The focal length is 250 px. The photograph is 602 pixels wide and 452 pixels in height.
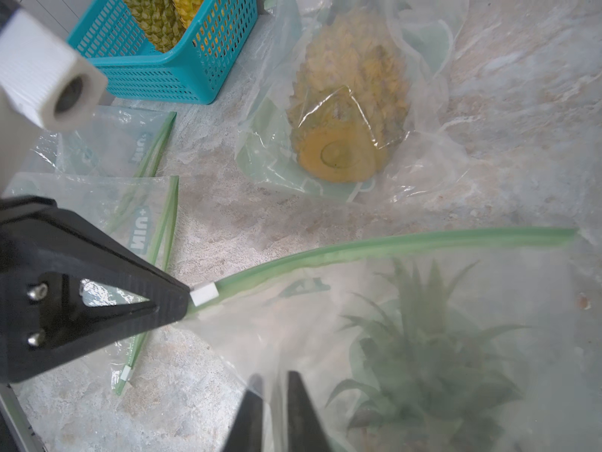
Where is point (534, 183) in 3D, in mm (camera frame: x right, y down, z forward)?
(208, -35, 255)

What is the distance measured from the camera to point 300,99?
230mm

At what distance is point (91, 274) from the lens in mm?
103

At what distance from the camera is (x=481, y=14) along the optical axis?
344 mm

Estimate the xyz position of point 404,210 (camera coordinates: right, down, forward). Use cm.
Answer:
(10.4, -1.4, 27.5)

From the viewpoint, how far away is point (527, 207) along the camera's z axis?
24.9 centimetres

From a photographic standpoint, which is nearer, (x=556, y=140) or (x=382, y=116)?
(x=382, y=116)

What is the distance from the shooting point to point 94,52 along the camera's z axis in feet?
1.581

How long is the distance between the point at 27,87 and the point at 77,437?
0.388 metres

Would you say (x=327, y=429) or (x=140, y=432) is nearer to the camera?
(x=327, y=429)

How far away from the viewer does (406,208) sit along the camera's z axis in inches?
10.87

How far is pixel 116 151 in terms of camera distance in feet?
1.390

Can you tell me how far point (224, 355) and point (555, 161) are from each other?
1.188 feet

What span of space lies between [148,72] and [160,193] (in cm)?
18.0

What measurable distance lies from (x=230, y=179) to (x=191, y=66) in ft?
0.518

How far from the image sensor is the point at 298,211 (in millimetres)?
308

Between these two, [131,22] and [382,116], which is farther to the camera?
[131,22]

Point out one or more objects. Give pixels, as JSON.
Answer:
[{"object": "leafy crown", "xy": [428, 352]}]
